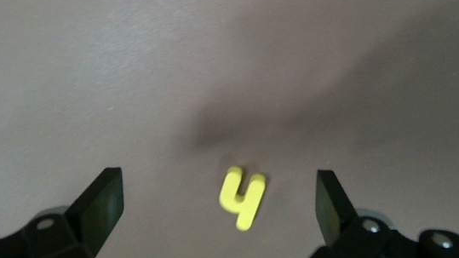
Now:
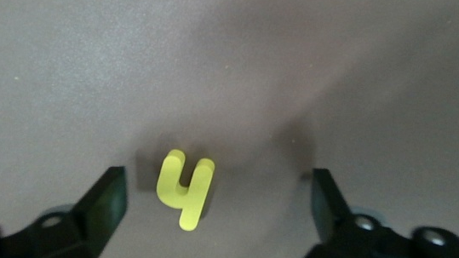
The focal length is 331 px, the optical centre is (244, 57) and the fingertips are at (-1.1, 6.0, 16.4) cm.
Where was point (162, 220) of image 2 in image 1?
[221, 222]
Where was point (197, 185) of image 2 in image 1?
[252, 194]
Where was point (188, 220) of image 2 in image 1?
[243, 223]
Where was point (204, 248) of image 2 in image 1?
[256, 245]
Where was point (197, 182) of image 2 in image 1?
[252, 192]
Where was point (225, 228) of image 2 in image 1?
[273, 229]
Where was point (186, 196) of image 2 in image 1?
[243, 203]
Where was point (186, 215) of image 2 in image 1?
[242, 218]
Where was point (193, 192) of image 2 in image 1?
[249, 199]
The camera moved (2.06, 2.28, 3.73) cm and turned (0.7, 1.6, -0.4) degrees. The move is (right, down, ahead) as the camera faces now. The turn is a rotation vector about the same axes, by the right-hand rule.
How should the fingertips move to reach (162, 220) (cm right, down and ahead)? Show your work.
In image 1: (221, 222)
Lens distortion: small
With the camera's turn undone = (221, 222) rotated by (-0.7, -1.6, 0.4) degrees = (210, 227)
Parallax in x = 210 − 162 = 48 px
Pixels from centre = 210 − 244 = -34 px
Depth = (focal length × move right − pixels from centre × move ahead) / parallax = (331 × 2.06 − (-34) × 3.73) / 48 = (681.86 − (-126.82)) / 48 = 808.68 / 48 = 16.8 cm
Right of the camera = (x − centre x) × depth / focal length = (162 − 244) × 16.8 / 331 = -4.2 cm
Down from the camera = (y − centre y) × depth / focal length = (220 − 57) × 16.8 / 331 = 8.3 cm
From the fingertips = (right, down, depth) − fingertips = (-4.2, 8.3, 16.8) − (-1.1, 6.0, 16.4) = (-3.1, 2.3, 0.4) cm
Would the fingertips close on that exact spot? no
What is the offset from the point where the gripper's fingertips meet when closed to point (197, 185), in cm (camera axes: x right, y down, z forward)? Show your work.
In image 1: (252, 194)
Lens distortion: small
With the camera's turn undone = (252, 194) rotated by (-0.7, -1.6, 0.4) degrees = (242, 199)
Parallax in x = 242 − 197 = 45 px
Pixels from centre = 242 − 244 = -2 px
Depth = (focal length × move right − pixels from centre × move ahead) / parallax = (331 × 2.06 − (-2) × 3.73) / 45 = (681.86 − (-7.46)) / 45 = 689.32 / 45 = 15.3 cm
Right of the camera = (x − centre x) × depth / focal length = (197 − 244) × 15.3 / 331 = -2.2 cm
Down from the camera = (y − centre y) × depth / focal length = (185 − 57) × 15.3 / 331 = 5.9 cm
From the fingertips = (right, down, depth) − fingertips = (-2.2, 5.9, 15.3) − (-1.1, 6.0, 16.4) = (-1.1, -0.1, -1.1) cm
Would the fingertips close on that exact spot? yes
